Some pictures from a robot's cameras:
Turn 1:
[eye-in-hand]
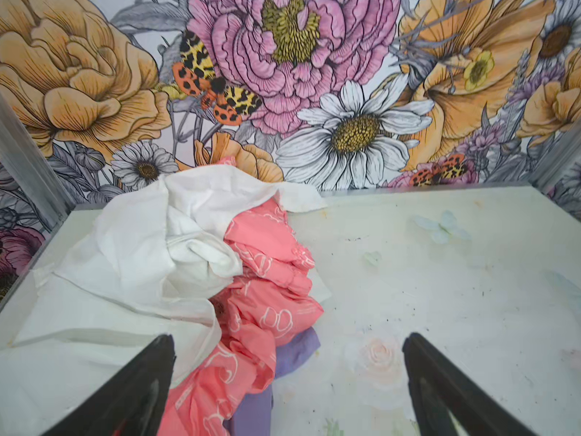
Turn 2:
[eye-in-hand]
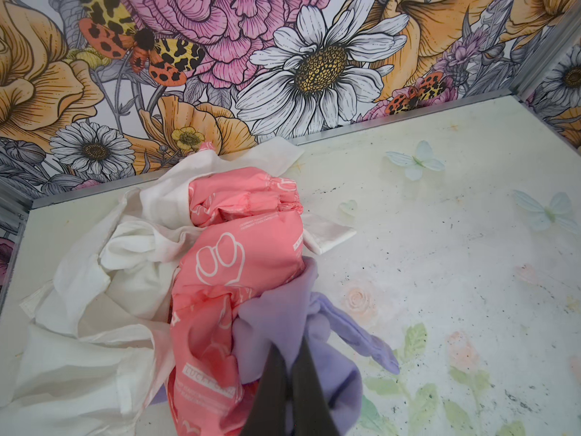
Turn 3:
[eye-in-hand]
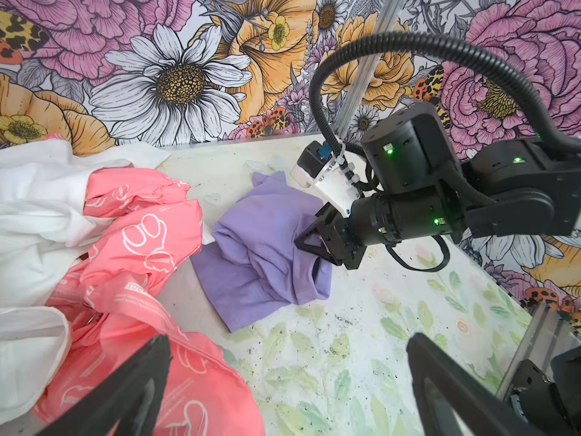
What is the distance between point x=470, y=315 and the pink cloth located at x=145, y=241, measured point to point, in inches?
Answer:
around 23.3 inches
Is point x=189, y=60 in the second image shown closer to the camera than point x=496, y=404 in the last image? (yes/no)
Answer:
no
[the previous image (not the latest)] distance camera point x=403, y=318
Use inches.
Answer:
around 14.6 inches
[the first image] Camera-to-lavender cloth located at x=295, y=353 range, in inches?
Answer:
around 12.9 inches
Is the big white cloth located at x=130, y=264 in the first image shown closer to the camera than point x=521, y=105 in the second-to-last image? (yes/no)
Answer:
yes
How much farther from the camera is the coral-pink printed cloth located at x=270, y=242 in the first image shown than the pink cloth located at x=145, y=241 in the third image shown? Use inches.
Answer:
2.5 inches
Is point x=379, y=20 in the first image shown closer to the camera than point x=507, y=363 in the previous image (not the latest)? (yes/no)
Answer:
no
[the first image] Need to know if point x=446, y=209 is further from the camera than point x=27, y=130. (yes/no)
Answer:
yes
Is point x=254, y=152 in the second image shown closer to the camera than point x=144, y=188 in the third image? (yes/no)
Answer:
no
